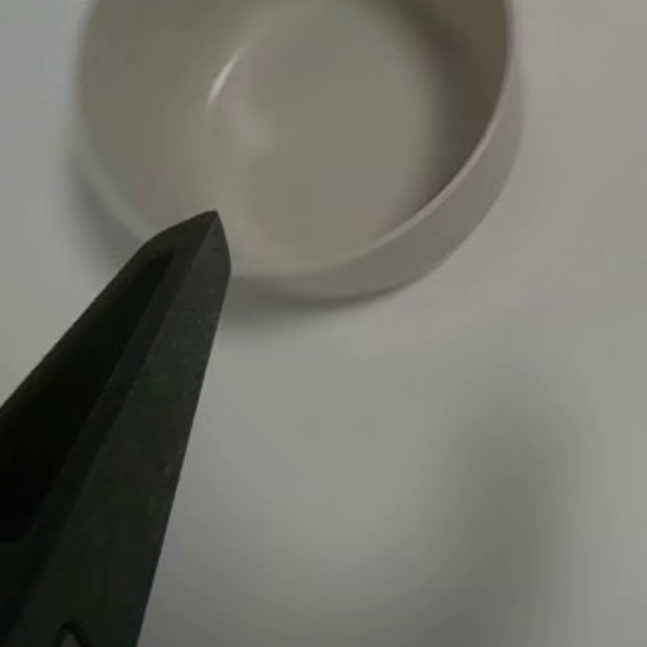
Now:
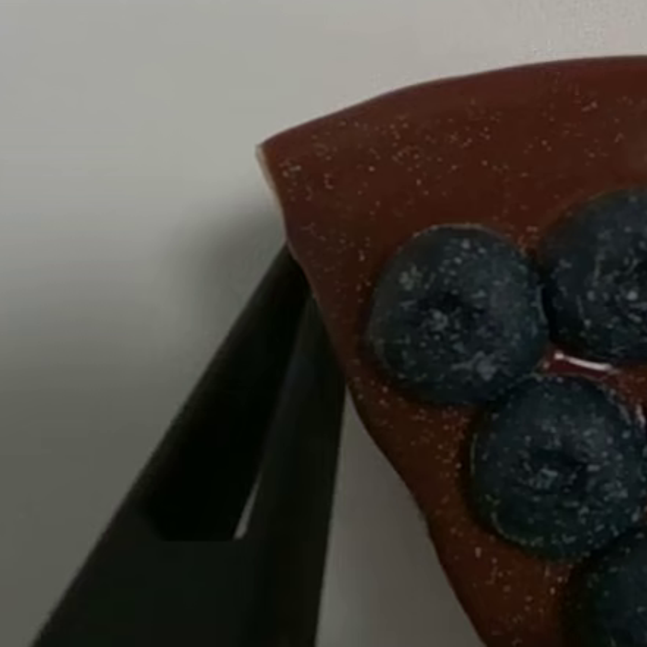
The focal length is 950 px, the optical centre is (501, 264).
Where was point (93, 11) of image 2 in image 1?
out of view
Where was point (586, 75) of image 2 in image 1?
out of view
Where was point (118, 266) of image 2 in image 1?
out of view
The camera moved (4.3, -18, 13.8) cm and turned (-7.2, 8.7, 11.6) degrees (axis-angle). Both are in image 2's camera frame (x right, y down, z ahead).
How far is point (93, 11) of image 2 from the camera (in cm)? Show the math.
Same point in image 1: out of view, so can't triangulate
Depth ≈ 16.2 cm
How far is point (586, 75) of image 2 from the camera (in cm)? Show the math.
Same point in image 1: out of view, so can't triangulate
Depth ≈ 8.7 cm
